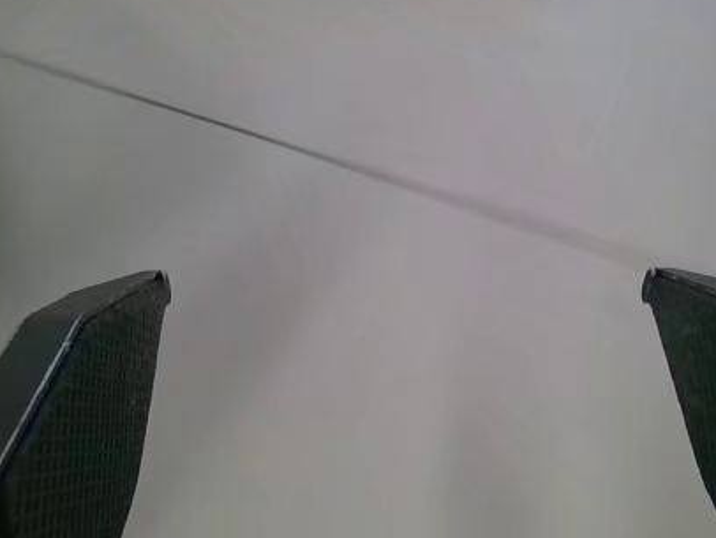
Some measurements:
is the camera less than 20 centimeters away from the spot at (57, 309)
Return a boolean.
True
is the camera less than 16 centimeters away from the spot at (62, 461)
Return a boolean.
True
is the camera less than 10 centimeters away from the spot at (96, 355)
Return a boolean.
True
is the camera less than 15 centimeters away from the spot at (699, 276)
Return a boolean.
True
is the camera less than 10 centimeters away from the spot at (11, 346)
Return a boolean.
True
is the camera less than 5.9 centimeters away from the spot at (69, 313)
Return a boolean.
False
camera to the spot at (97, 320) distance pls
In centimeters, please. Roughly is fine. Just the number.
8
